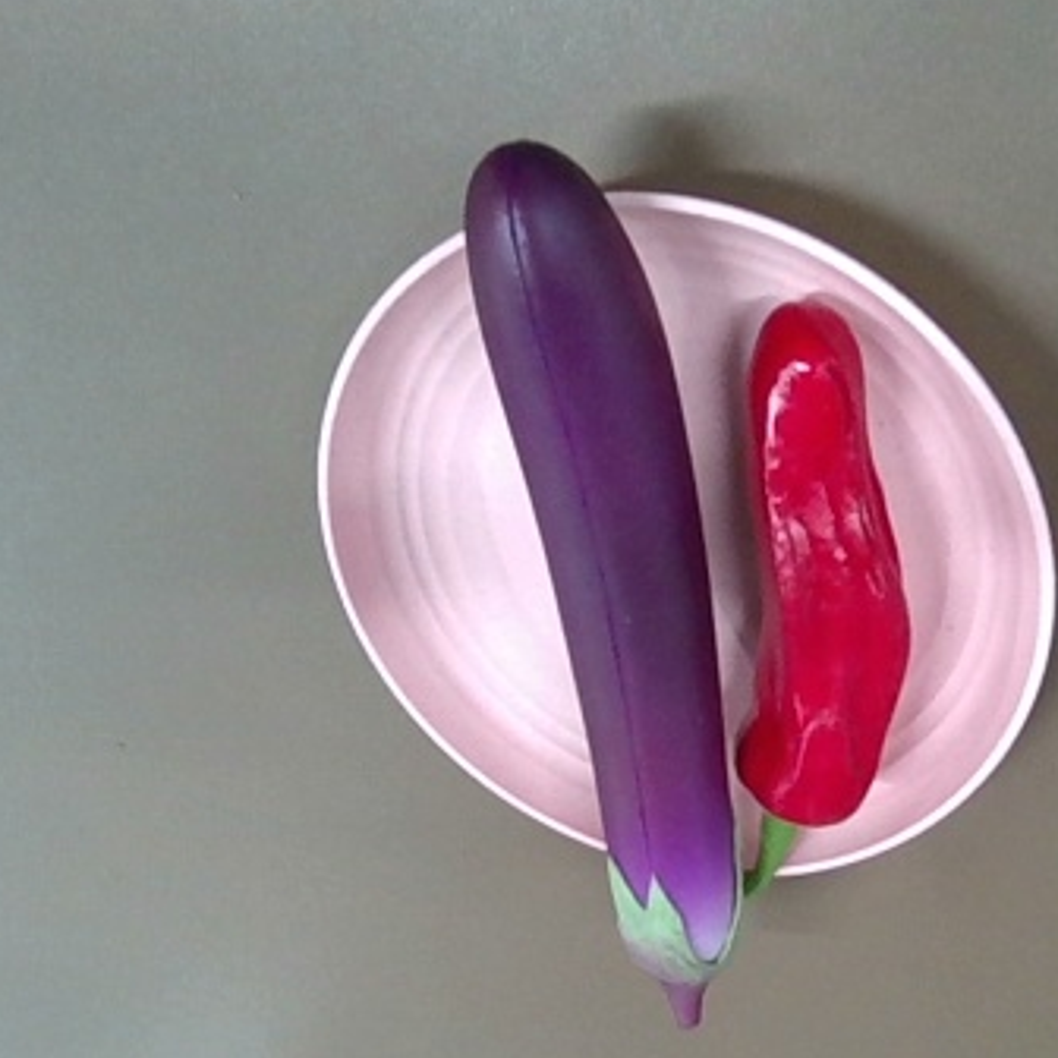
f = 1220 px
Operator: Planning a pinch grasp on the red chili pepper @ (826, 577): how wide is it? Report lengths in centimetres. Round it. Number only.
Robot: 3
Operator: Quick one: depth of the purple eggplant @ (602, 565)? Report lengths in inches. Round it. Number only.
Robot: 11
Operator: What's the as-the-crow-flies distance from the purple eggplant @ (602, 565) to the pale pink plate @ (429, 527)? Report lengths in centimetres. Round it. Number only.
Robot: 9
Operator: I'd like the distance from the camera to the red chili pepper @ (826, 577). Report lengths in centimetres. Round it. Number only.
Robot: 28
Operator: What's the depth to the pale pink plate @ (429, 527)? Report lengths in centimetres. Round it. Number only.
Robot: 35
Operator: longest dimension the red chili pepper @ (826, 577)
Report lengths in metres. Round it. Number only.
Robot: 0.13
